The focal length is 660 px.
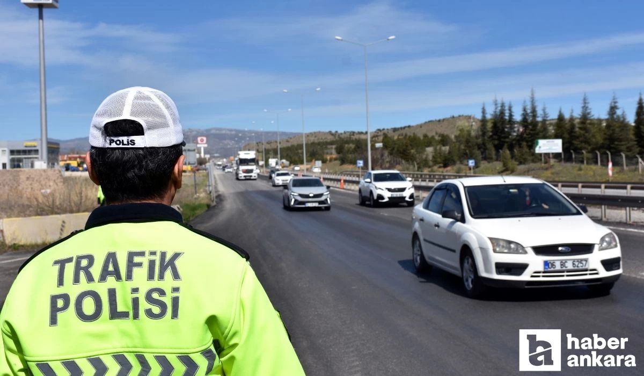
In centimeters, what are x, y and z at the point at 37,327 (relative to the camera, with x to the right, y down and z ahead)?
(-76, 37, 176)

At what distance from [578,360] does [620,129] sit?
73.5 metres

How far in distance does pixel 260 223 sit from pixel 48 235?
7864 mm

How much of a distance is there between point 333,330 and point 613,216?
16.5 m

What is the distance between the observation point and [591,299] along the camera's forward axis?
27.9 ft

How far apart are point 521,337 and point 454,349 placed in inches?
33.8

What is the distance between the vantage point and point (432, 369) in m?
5.78

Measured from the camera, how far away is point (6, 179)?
81.0 ft

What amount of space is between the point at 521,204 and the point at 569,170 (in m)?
53.3

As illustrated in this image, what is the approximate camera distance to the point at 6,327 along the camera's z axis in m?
1.79

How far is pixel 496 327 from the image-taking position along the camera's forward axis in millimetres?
7160

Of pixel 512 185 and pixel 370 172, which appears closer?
pixel 512 185

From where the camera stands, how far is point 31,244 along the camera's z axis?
1606cm

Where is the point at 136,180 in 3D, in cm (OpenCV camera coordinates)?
(-57, -2, 203)

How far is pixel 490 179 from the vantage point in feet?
34.2

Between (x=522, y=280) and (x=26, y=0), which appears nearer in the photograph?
(x=522, y=280)

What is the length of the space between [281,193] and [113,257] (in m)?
47.6

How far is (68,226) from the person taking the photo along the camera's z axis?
16.7 metres

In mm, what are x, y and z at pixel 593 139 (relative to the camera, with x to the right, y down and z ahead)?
(32068, -5678, 77625)

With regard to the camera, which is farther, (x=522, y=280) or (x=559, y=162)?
(x=559, y=162)

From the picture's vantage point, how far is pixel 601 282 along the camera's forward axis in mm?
8250

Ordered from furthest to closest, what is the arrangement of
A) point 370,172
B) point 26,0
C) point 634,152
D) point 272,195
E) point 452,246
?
1. point 634,152
2. point 272,195
3. point 370,172
4. point 26,0
5. point 452,246

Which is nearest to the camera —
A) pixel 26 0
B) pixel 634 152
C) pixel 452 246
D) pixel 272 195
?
pixel 452 246
